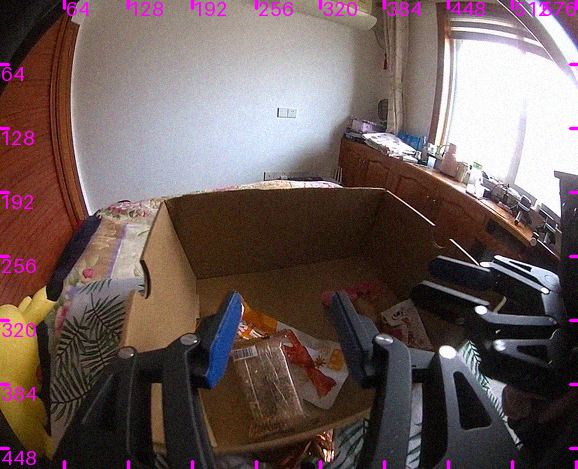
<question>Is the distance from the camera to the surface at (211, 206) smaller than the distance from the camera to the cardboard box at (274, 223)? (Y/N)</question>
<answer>Y.</answer>
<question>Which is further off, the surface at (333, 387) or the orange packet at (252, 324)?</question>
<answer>The orange packet at (252, 324), I'd say.</answer>
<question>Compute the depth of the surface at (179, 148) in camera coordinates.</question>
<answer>About 61.3 inches from the camera.</answer>
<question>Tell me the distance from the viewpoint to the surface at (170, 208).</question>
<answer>Its depth is about 8.8 inches.</answer>
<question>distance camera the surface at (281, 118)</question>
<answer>The surface at (281, 118) sits about 67.3 inches away.</answer>
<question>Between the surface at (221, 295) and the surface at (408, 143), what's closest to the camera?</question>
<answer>The surface at (221, 295) is in front.</answer>
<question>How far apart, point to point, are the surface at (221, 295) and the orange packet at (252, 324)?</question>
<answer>They're about 2.7 inches apart.</answer>
